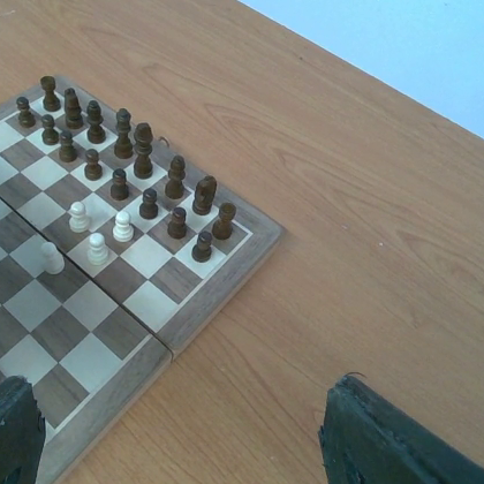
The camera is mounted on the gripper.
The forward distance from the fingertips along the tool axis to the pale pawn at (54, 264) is 0.220 meters.
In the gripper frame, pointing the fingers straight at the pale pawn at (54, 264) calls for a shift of 0.095 meters to the left and 0.088 meters down.
